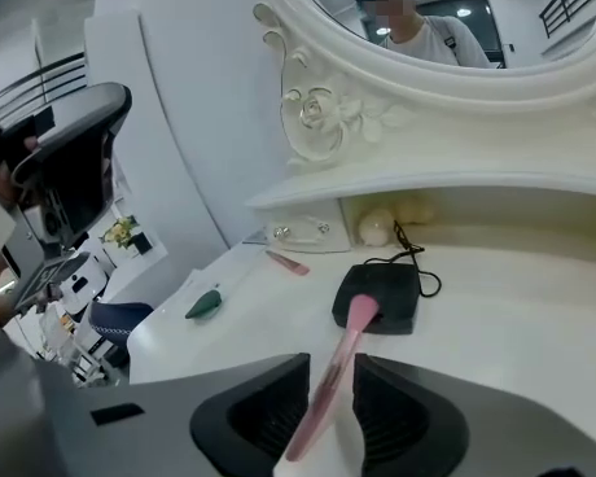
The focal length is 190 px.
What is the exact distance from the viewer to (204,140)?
0.641 metres

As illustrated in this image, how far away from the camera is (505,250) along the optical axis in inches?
5.36

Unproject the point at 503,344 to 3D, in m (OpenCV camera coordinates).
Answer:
(0.135, 0.069, 0.075)

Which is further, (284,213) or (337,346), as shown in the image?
(284,213)

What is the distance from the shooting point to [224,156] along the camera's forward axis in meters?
0.608

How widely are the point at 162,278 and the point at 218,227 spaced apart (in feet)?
1.099

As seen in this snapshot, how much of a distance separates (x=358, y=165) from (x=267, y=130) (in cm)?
25.8

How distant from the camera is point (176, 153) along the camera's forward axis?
78.9 cm

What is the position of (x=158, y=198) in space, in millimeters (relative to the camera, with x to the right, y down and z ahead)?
(-584, -172, 765)

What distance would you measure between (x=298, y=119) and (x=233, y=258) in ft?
0.914

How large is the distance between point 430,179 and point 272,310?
204mm

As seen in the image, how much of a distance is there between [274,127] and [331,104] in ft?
0.618

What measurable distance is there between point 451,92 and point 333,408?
0.322 m

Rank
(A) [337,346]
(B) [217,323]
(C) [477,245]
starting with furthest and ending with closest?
(B) [217,323]
(C) [477,245]
(A) [337,346]

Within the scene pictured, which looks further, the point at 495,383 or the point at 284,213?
the point at 284,213

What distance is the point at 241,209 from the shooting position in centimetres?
70.8

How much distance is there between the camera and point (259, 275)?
0.288m

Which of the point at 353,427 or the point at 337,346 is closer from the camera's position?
the point at 353,427

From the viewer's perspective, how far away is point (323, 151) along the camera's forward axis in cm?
32.0

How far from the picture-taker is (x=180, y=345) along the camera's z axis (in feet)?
0.708

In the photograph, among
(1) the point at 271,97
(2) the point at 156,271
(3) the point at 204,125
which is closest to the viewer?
(1) the point at 271,97

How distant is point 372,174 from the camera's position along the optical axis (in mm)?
207

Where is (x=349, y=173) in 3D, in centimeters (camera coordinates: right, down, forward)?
(6.7, -9.0, 25.4)
